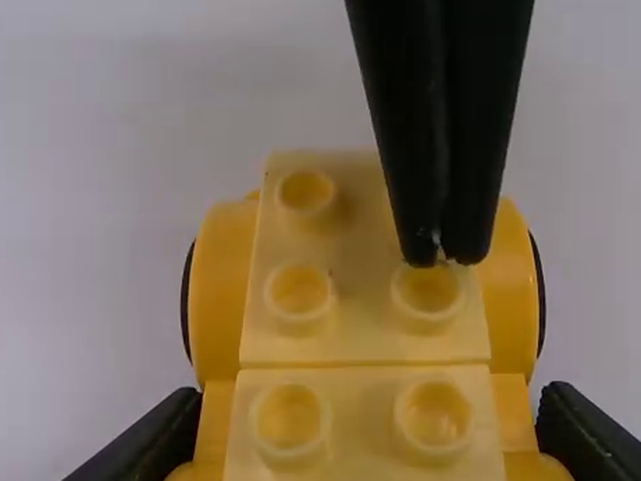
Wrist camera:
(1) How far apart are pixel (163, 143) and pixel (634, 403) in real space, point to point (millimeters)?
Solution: Around 129mm
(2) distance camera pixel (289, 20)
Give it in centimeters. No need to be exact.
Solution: Around 18cm
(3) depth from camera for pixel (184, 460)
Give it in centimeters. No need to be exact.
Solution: Around 8cm
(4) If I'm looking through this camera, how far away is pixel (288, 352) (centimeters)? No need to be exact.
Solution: Around 7cm
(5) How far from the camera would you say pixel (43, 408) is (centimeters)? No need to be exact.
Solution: Around 11cm
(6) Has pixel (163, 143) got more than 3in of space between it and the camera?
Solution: Yes
